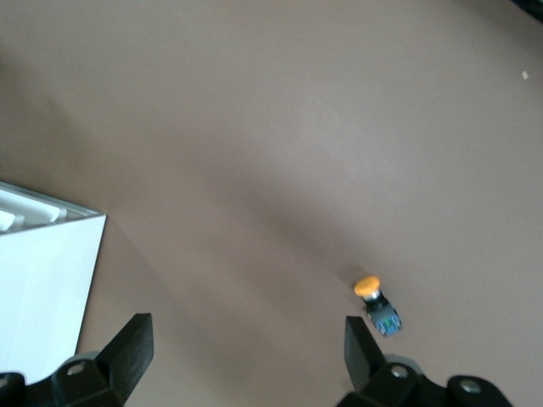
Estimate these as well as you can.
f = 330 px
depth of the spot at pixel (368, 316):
0.493 m
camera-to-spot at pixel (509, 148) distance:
0.439 m
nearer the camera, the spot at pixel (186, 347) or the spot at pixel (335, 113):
the spot at pixel (335, 113)
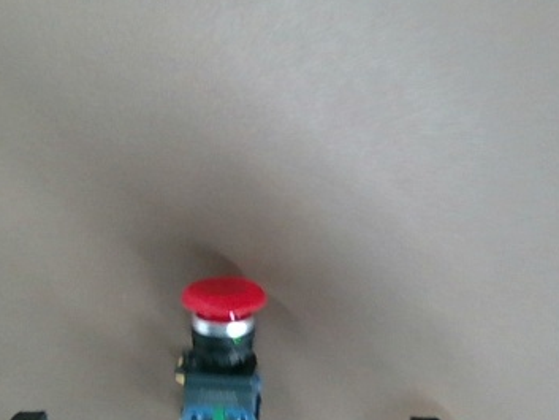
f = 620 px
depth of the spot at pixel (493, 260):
0.291 m
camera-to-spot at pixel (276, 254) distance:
0.292 m
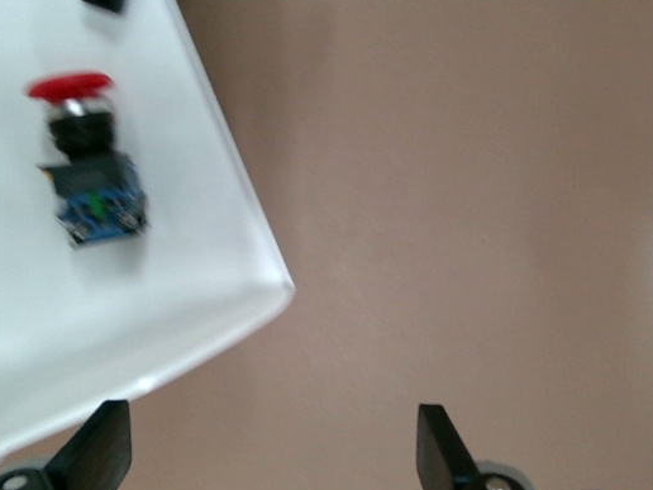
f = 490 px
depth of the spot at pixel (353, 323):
0.421 m
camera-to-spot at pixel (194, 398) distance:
0.416 m
